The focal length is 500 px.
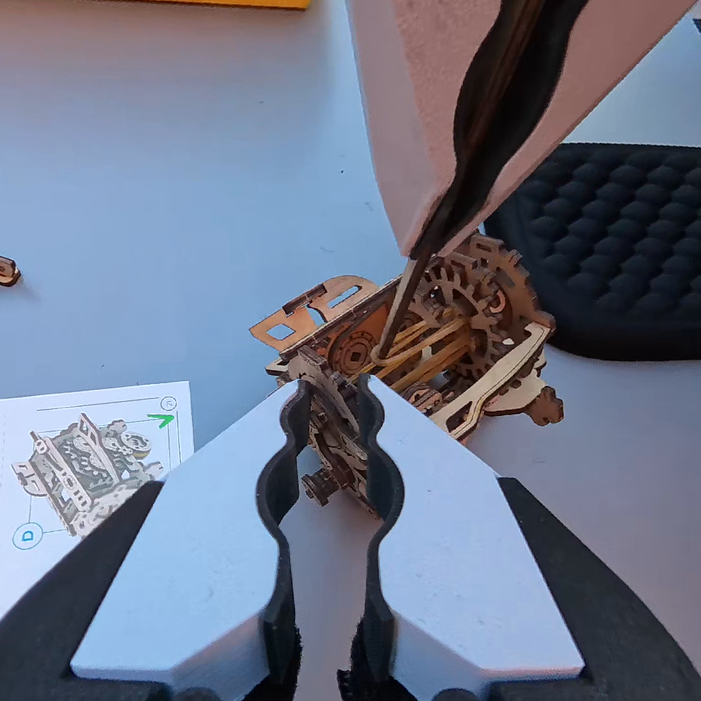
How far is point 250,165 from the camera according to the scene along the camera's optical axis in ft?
0.921

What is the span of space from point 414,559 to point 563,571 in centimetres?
2.2

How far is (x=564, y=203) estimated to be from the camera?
272 millimetres

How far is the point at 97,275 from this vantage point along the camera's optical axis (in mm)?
234

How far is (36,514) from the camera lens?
0.176 meters

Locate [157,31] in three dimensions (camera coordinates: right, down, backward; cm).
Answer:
(-11.2, -17.7, -32.1)

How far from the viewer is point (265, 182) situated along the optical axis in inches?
10.88

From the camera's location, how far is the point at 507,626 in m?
0.064

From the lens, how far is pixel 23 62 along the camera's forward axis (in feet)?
0.963

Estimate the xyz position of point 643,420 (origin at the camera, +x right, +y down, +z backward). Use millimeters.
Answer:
(136, 35, -236)

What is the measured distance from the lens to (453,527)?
8.1 centimetres

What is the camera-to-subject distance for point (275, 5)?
0.343 m

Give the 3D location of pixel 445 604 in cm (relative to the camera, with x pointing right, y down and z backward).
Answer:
(1.3, 3.7, -6.7)
